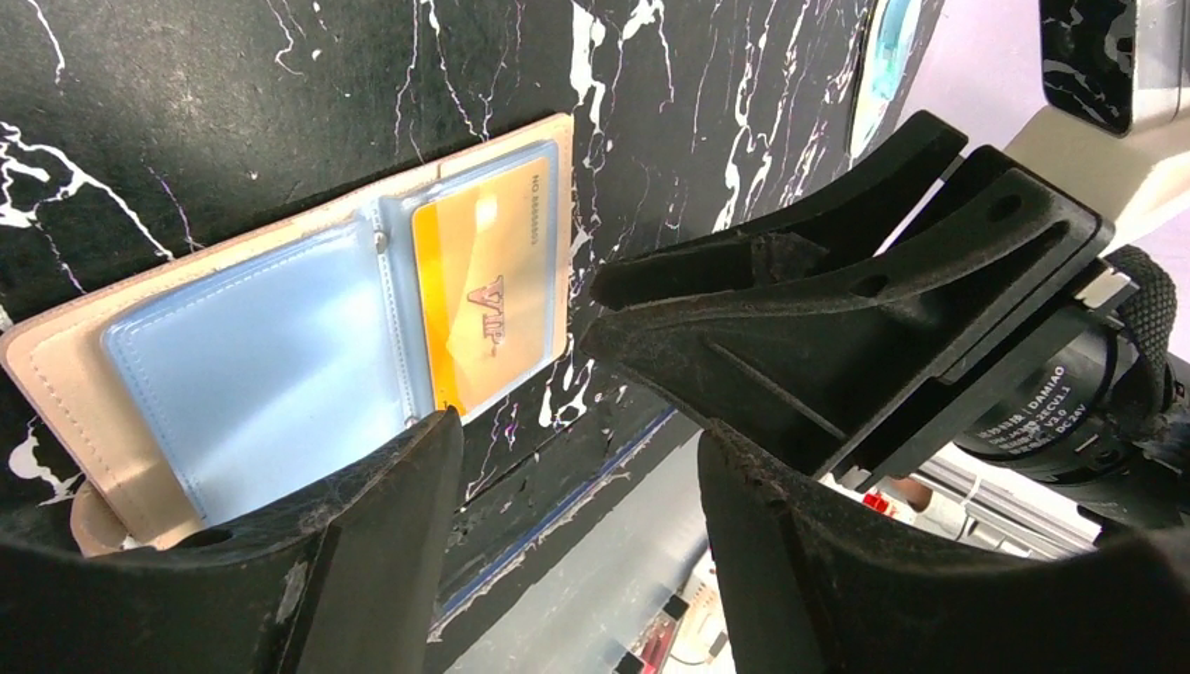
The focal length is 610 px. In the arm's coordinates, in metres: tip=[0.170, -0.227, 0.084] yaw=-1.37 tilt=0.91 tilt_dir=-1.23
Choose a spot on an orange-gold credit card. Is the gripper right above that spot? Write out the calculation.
Orange-gold credit card: pixel (484, 228)
Going straight down, the gripper lands at: (406, 311)
Offset right in the image ~ 0.033 m
Offset up in the image ~ 0.012 m
Image right, in the arm's axes = (cos(yaw), sin(yaw)) = (cos(-1.37), sin(-1.37)) = (0.199, -0.980)
Image up, in the arm's axes = (-sin(yaw), cos(yaw)) = (0.980, 0.199)
Move = offset right * image right + offset up * image up = 0.033 * (0.199, -0.980) + 0.012 * (0.980, 0.199) = (0.018, -0.030) m
Target = tip + move = (0.170, -0.227) + (0.018, -0.030) = (0.188, -0.257) m
Distance to move = sqrt(0.018**2 + (-0.030)**2) = 0.035 m
Lined up (within 0.02 m)? 0.035 >= 0.02, so no
